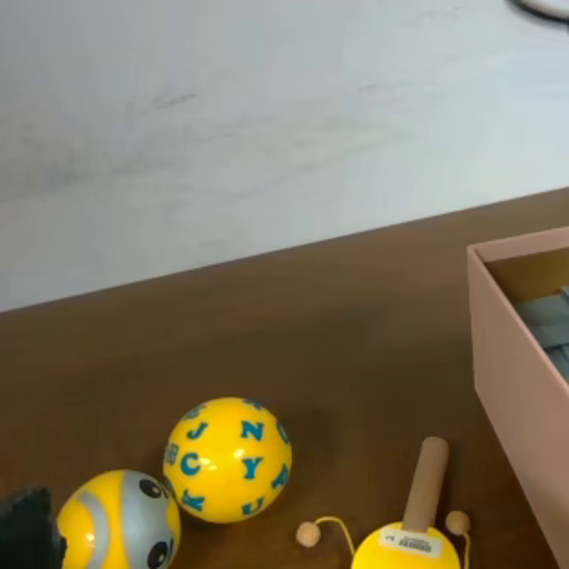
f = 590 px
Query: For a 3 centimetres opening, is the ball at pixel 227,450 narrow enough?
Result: no
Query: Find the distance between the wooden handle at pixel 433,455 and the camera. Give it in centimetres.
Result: 31.4
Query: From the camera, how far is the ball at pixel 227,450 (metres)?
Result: 0.282
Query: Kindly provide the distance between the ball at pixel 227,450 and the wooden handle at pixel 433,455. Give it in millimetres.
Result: 109
